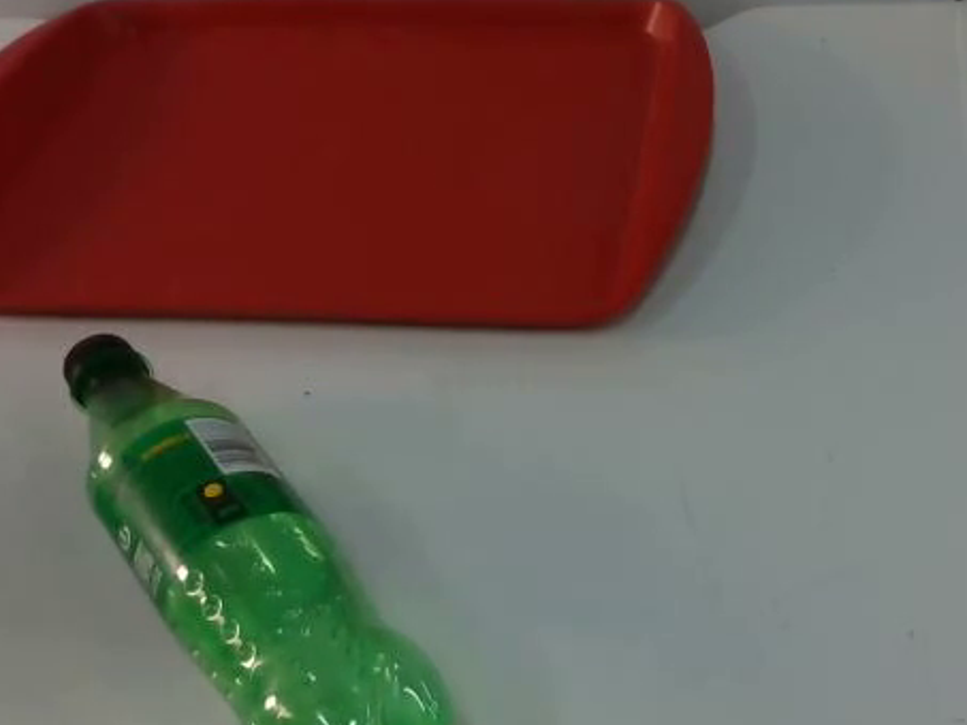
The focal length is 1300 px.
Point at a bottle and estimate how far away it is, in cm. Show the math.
Location: (344, 713)
Edge pixels: (172, 626), (315, 519)
Apparent span = sqrt((315 - 172)^2 + (626 - 519)^2) = 179 px
True span ≈ 5.7 cm
Depth = focal length * true span / apparent span = 1300 * 5.7 / 179 = 41.4 cm
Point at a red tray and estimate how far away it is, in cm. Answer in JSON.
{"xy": [282, 158], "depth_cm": 66.1}
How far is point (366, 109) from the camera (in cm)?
68.5
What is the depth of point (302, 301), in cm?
58.7
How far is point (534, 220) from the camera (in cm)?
61.9
